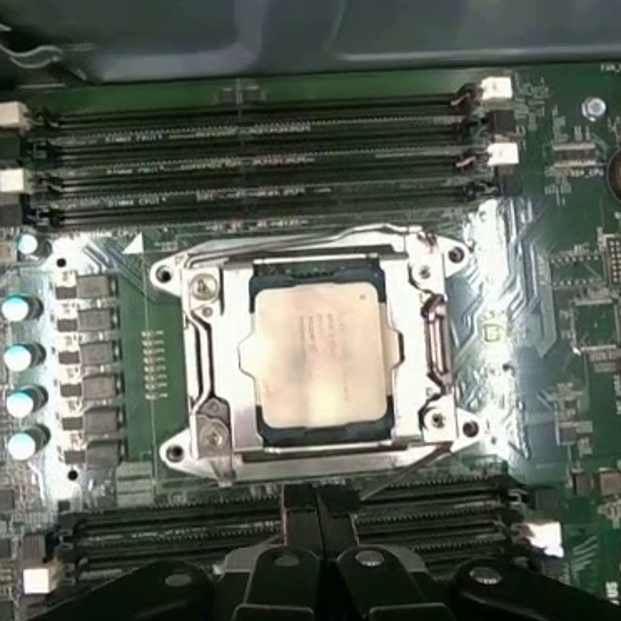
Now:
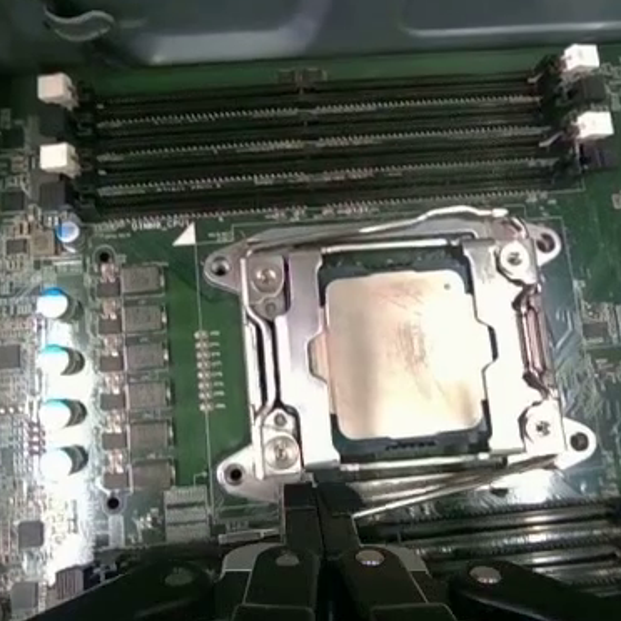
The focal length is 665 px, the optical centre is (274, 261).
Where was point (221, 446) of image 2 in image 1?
[163, 429]
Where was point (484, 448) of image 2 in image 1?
[388, 435]
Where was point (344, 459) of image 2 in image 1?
[267, 443]
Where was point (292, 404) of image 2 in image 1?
[224, 397]
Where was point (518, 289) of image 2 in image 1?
[427, 298]
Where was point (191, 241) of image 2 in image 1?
[138, 250]
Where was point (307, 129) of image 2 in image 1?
[245, 148]
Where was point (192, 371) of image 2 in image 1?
[140, 365]
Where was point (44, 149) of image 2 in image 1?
[2, 173]
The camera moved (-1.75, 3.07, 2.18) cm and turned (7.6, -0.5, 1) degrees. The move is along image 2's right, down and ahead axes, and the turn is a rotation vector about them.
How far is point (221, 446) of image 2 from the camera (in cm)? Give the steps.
Match in image 1: (163, 429)
Lens distortion: small
Without the rotation = (163, 429) rotated by (-7.6, 0.5, -1) degrees = (168, 528)
Shift in y = 528 - 446 = 82 px
Pixels from centre = 528 - 261 = 267 px
Depth = (focal length * move down - pixels from centre * move ahead) / shift = (665 * 3.07 - 267 * 2.18) / 82 = (2041.55 - 582.06) / 82 = 1459.49 / 82 = 17.8 cm
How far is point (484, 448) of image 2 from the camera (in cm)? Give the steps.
Match in image 1: (388, 435)
Lens distortion: small
Without the rotation = (388, 435) rotated by (-7.6, 0.5, -1) degrees = (403, 531)
Shift in y = 531 - 448 = 83 px
Pixels from centre = 531 - 261 = 270 px
Depth = (focal length * move down - pixels from centre * move ahead) / shift = (665 * 3.07 - 270 * 2.18) / 83 = (2041.55 - 588.6) / 83 = 1452.95 / 83 = 17.5 cm
